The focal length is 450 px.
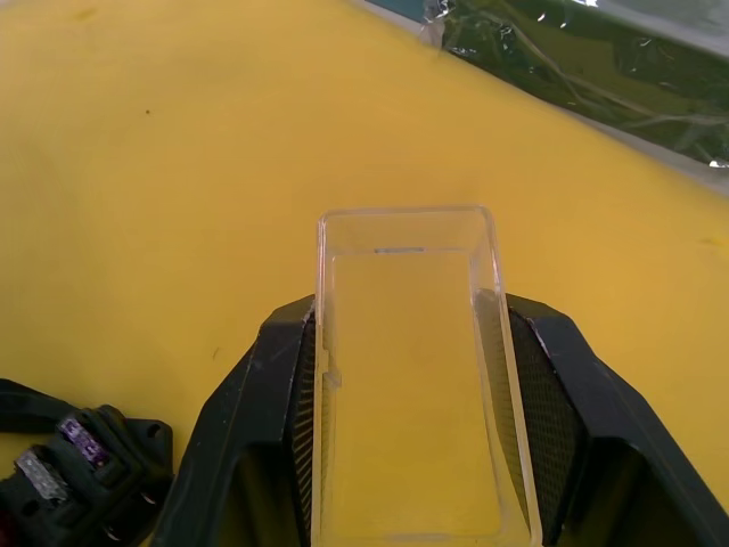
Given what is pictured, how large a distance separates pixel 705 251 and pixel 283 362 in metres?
0.244

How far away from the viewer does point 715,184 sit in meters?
0.254

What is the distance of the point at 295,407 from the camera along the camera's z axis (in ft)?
0.207

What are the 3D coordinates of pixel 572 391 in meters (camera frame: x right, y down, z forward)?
(0.029, 0.017, 0.062)

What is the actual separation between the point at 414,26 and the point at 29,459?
37.8cm

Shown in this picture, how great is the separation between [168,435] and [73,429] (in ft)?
0.102

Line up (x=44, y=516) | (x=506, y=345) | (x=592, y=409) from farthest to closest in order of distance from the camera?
(x=44, y=516) > (x=506, y=345) > (x=592, y=409)

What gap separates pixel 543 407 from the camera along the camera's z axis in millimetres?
68

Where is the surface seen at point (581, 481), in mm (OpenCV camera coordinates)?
(30, 29, 60)

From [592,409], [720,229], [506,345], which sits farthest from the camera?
[720,229]

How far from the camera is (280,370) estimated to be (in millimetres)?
68

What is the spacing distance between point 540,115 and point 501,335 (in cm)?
25.9

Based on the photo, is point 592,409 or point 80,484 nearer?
point 592,409

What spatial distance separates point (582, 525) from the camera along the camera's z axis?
0.207 feet

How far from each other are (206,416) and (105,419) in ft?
0.399

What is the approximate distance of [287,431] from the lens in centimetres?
6.0

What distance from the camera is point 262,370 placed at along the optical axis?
68 mm

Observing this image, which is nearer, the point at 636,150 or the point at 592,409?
the point at 592,409

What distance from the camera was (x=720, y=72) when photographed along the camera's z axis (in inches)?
10.60

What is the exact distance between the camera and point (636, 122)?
0.289 m

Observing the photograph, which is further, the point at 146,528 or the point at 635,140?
the point at 635,140

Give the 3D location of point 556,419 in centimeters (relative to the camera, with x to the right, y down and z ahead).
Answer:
(2.8, 2.2, 6.4)

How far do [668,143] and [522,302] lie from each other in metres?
0.265
